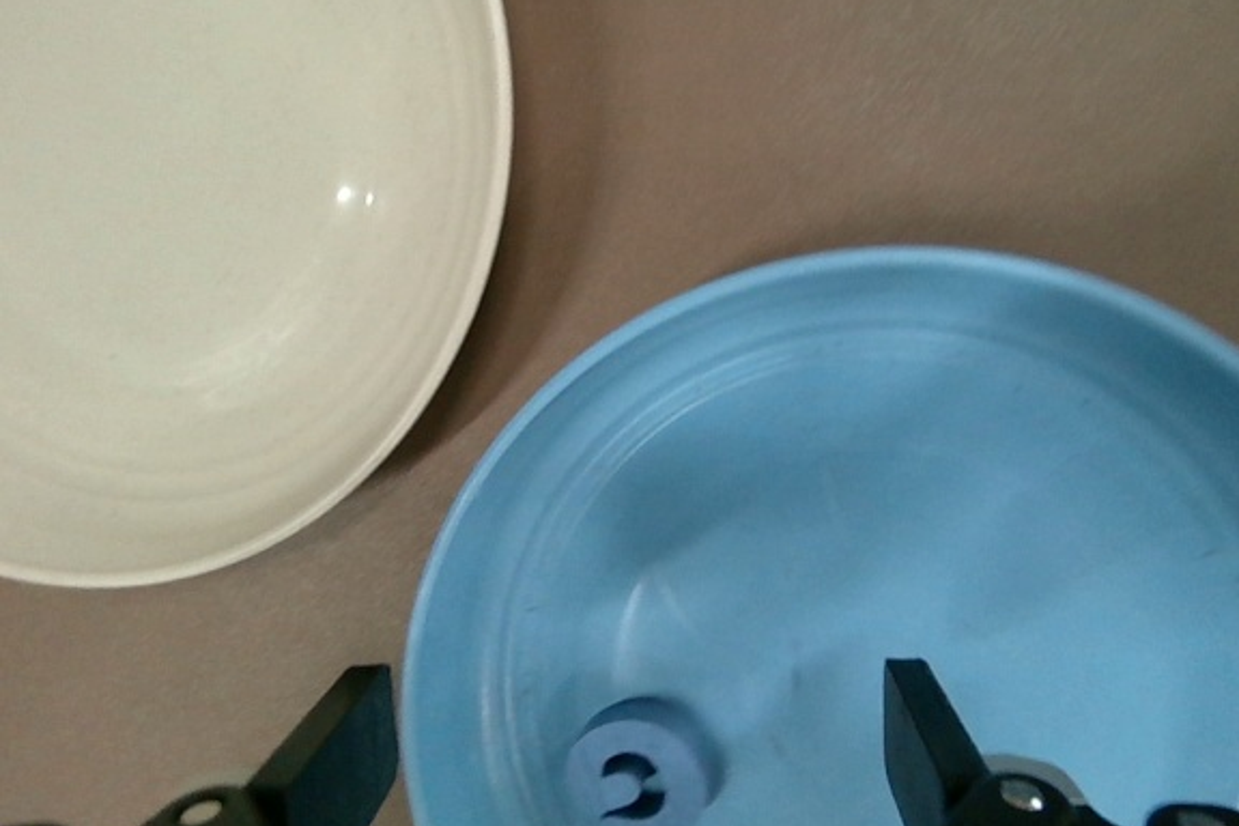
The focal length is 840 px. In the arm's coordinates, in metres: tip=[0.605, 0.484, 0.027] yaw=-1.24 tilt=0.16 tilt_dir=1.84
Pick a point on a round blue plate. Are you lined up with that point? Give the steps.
Round blue plate: pixel (981, 465)
Going straight down, the gripper lands at: (660, 628)
Gap right in the picture ≈ 0.068 m
Gap up in the picture ≈ 0.039 m
Picture right, in the arm's axes = (cos(yaw), sin(yaw)) = (cos(-1.24), sin(-1.24)) = (0.325, -0.946)
Picture up, in the arm's axes = (-sin(yaw), cos(yaw)) = (0.946, 0.325)
Move = gap right × picture right + gap up × picture up = 0.068 × (0.325, -0.946) + 0.039 × (0.946, 0.325) = (0.059, -0.052) m
Target = tip + move = (0.605, 0.484) + (0.059, -0.052) = (0.664, 0.432) m
Distance to move = √(0.059² + (-0.052)²) = 0.079 m
Lined up (within 0.02 m)? 0.079 ≥ 0.02, so no
